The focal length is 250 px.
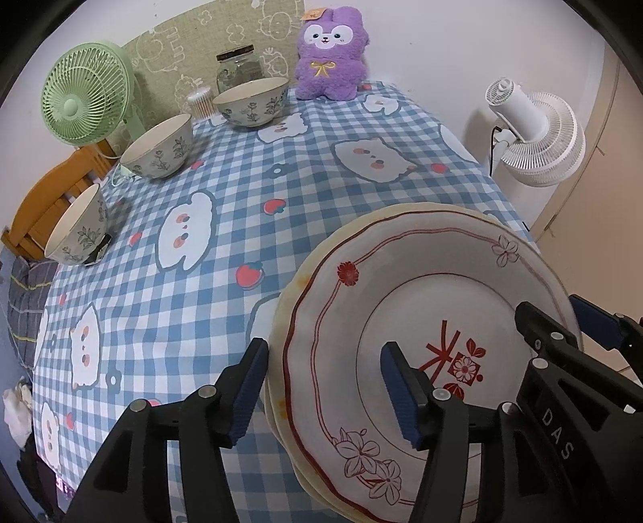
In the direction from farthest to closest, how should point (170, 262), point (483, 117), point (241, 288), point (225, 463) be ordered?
1. point (483, 117)
2. point (170, 262)
3. point (241, 288)
4. point (225, 463)

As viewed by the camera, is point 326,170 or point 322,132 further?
point 322,132

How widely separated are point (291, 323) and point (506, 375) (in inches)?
5.20

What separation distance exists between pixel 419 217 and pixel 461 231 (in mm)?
29

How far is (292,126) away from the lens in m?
0.319

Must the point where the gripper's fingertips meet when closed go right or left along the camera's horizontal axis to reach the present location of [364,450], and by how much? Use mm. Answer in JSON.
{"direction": "right", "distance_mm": 18}

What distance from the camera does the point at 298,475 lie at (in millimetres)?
89

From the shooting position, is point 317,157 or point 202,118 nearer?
point 317,157

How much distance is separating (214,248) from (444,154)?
0.291 metres

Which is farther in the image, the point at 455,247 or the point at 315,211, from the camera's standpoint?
the point at 315,211

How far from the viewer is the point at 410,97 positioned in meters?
0.468

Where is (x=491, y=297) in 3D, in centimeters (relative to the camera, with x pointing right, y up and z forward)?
(10.8, -1.1, 13.4)

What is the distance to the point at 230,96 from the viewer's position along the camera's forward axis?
12.12 inches

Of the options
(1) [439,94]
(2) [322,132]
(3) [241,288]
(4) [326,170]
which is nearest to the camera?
(3) [241,288]

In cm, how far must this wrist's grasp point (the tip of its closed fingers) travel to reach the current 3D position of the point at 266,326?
5.8

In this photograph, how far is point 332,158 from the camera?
264mm

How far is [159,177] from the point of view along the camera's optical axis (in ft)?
0.915

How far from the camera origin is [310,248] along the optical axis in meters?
0.200

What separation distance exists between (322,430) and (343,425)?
1.1 centimetres

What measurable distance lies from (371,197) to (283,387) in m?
0.189

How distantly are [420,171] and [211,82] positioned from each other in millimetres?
496

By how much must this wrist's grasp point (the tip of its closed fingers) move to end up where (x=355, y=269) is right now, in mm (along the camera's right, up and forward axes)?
(16, 41, 0)

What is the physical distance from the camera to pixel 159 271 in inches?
8.20

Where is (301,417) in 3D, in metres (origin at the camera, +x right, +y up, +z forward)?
(-0.010, -0.057, 0.092)

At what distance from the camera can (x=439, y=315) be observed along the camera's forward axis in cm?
13.4

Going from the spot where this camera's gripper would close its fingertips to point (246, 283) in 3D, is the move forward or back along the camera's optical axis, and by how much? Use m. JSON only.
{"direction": "forward", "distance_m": 0.060}

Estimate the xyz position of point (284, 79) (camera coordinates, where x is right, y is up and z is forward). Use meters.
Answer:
(-0.065, 0.326, 0.297)
